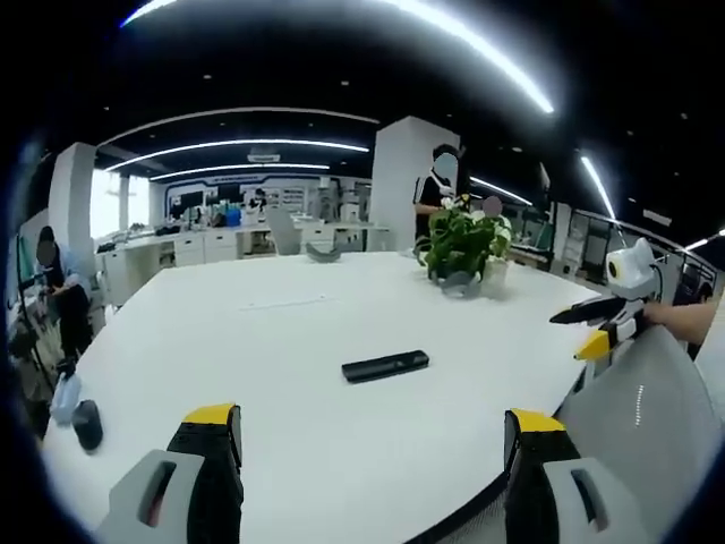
The Euclidean distance from the white worktop at x=283, y=340 to the potted plant at x=459, y=244 measures 26.6 in.
The camera is separated from the potted plant at x=459, y=244 by 32.5 in.
In this image, the depth of point x=404, y=307 is roughly 25.0 in.
The estimated depth of point x=326, y=465 from the camera is 8.2 in.
The range from the camera to the white worktop at x=283, y=340 is 17.2 in.
For the black remote control at x=385, y=365 versus point x=469, y=281, the deeper object is point x=469, y=281.
The z-distance from the camera to point x=393, y=334 is 19.4 in.
